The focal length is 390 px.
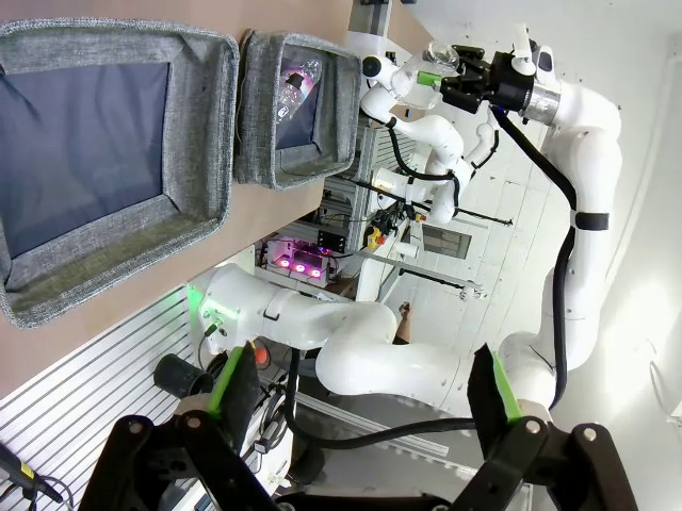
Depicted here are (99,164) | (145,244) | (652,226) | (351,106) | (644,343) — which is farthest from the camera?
(652,226)

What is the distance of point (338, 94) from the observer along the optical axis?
68.3cm

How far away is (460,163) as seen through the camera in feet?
4.463

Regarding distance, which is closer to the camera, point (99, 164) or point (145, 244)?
point (99, 164)

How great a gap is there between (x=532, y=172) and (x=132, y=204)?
3.129 meters

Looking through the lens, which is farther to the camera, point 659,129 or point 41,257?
point 659,129

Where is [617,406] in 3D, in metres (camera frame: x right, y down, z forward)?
(2.015, 1.076, 2.230)

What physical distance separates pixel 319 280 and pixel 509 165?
1822 millimetres

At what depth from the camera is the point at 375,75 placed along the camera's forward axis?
107.9cm

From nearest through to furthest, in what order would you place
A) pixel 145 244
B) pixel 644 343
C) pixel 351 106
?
pixel 145 244
pixel 351 106
pixel 644 343

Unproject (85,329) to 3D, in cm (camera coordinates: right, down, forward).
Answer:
(-28.8, 7.6, 35.8)

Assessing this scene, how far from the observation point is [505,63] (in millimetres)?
500

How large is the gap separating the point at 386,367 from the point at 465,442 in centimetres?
293.6

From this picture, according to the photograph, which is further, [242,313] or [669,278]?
[669,278]

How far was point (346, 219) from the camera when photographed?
6.167 ft

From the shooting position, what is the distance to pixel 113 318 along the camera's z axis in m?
0.396

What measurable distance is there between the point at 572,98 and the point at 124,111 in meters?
0.605

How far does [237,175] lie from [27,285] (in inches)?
13.00

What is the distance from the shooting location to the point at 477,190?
10.157 feet

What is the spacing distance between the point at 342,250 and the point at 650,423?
7.321 feet

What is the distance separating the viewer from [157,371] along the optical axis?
2.303ft

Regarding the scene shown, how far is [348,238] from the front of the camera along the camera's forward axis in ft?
6.048

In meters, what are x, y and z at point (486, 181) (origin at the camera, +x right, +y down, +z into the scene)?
(1.171, -0.665, 3.043)
